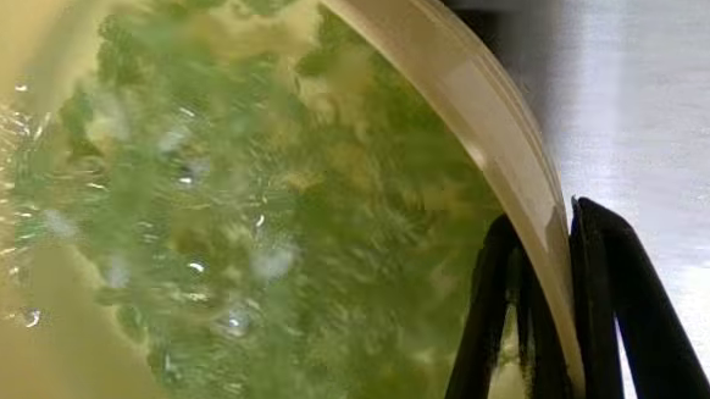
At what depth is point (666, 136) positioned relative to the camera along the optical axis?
0.326 metres

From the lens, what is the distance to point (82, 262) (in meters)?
0.198

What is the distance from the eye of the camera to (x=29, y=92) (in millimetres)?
180

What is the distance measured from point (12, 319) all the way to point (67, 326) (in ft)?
0.038

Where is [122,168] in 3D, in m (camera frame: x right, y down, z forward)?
(-0.050, -0.006, 0.185)

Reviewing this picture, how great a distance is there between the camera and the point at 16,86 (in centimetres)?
17.9

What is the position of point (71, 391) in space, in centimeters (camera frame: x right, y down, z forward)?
(-6.7, 4.6, 19.8)

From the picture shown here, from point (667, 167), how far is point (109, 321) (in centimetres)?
23.7

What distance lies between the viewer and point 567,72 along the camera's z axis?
1.120 ft

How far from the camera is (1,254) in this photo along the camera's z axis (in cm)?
19.6

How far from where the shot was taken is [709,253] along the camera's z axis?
0.328 m

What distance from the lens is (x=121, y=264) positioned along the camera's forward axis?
0.194 meters

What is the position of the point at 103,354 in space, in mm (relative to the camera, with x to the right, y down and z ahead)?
(-60, 38, 201)

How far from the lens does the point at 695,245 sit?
1.083 ft
